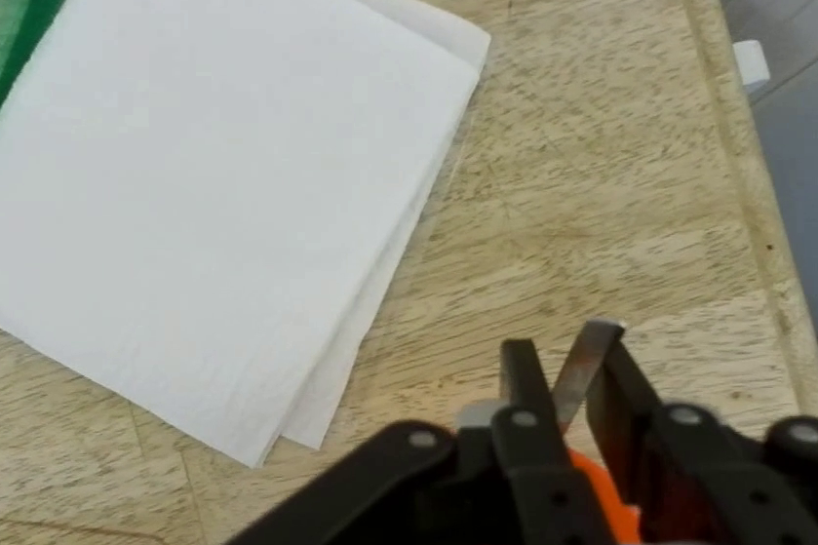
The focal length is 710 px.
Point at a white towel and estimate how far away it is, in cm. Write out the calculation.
Position in the image: (168, 230)
Opposite edges: (21, 75), (396, 262)
Apparent span = √((396 - 21)² + (262 - 75)²) = 419 px
Real span ≈ 15.0 cm
Depth = focal length · real span / apparent span = 710 · 15.0 / 419 = 25.4 cm
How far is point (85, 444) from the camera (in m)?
0.258
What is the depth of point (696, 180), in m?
0.265
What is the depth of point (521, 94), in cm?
26.5
